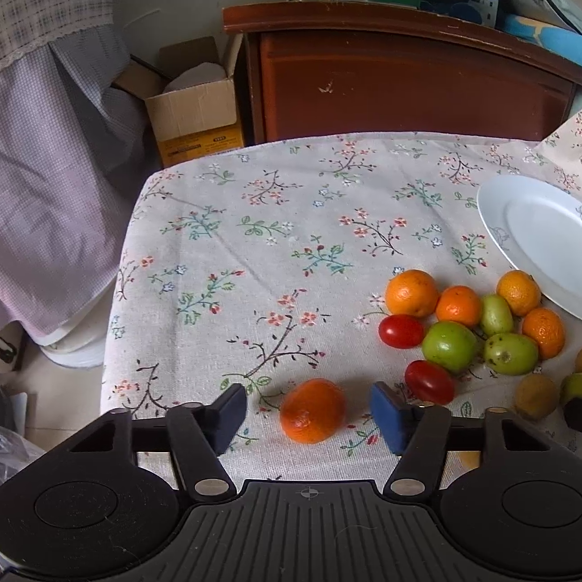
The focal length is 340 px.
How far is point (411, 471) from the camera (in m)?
0.066
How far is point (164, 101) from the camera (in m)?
0.358
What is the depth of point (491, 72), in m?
0.279
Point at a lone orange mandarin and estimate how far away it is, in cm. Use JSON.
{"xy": [313, 410], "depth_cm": 14.4}
